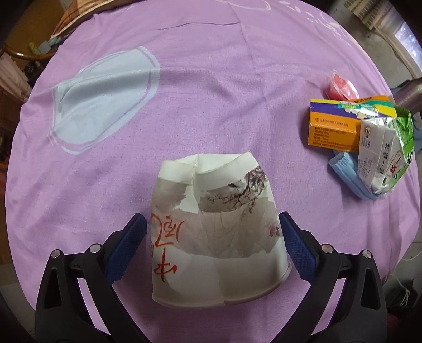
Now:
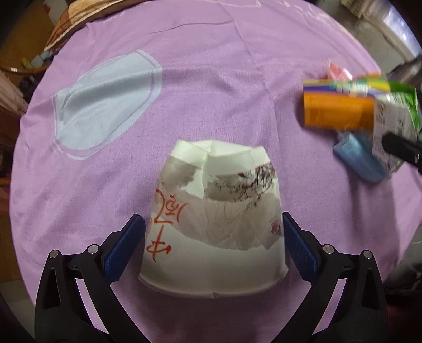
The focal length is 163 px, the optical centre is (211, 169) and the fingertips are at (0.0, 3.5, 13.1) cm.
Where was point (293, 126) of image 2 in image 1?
[288, 137]
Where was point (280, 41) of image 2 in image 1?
[285, 47]
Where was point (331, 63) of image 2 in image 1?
[335, 75]
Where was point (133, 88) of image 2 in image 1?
[130, 86]
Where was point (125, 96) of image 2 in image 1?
[121, 93]
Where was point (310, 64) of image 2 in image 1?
[314, 73]
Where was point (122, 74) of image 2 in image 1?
[120, 71]
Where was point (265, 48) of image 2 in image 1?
[269, 53]
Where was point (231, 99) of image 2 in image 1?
[227, 104]
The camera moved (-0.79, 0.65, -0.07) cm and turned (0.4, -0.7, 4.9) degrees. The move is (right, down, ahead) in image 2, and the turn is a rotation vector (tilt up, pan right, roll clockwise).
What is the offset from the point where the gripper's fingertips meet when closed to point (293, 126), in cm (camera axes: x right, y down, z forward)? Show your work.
Match in image 1: (288, 137)
Lens distortion: too large to triangulate
Depth by eye ~ 13.7 cm
Right of the camera ~ 7.8 cm
Down from the camera ~ -4.1 cm
Offset = (right, down, depth) - fingertips = (7.8, -4.1, 13.7) - (0.0, 3.5, 13.1) = (7.8, -7.6, 0.6) cm
Would the fingertips close on that exact spot? no
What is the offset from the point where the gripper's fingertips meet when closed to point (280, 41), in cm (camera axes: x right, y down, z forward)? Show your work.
Match in image 1: (285, 47)
Lens distortion: too large to triangulate
Depth by eye ~ 17.8 cm
Right of the camera ~ 10.7 cm
Down from the camera ~ -19.9 cm
Offset = (right, down, depth) - fingertips = (10.7, -19.9, 17.8) - (0.0, 3.5, 13.1) = (10.7, -23.4, 4.7) cm
Would the fingertips close on that exact spot? no
